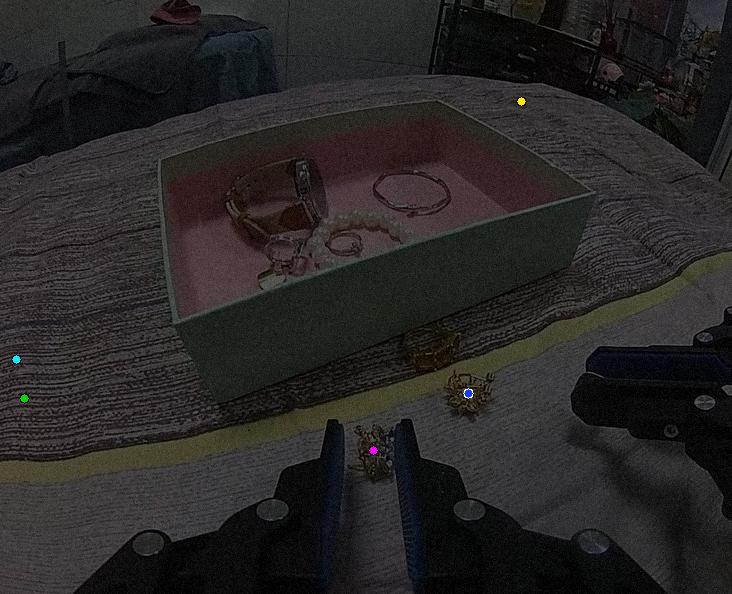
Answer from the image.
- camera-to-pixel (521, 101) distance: 42 centimetres
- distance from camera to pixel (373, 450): 14 centimetres
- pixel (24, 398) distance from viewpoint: 14 centimetres
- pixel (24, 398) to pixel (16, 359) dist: 3 centimetres
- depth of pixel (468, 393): 15 centimetres
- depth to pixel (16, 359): 15 centimetres
